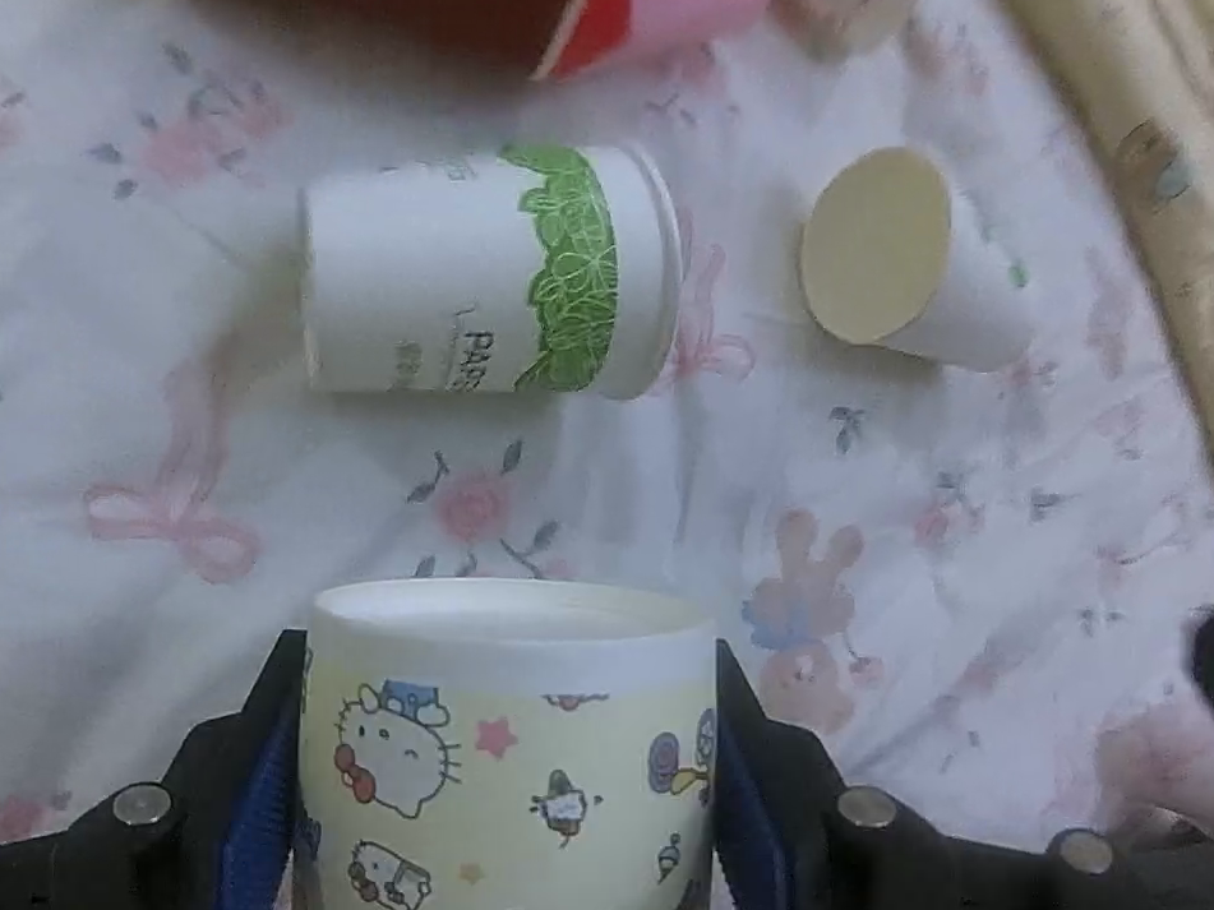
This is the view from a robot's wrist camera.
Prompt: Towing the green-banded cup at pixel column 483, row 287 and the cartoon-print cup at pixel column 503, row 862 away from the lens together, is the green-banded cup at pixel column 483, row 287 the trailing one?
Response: no

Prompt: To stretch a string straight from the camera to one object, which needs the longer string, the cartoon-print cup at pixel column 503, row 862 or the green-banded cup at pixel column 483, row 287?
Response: the green-banded cup

